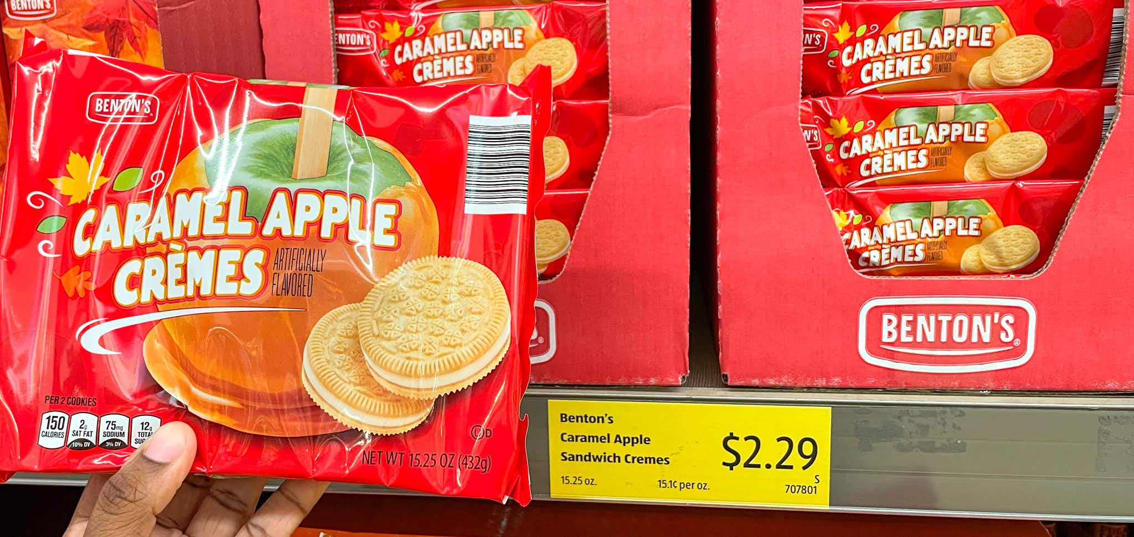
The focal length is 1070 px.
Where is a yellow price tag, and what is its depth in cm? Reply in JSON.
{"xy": [691, 452], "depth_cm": 64.8}
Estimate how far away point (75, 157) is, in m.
0.58
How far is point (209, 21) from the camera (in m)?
0.63
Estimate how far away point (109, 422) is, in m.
0.57
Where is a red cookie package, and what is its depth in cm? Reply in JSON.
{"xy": [956, 135], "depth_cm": 62.5}
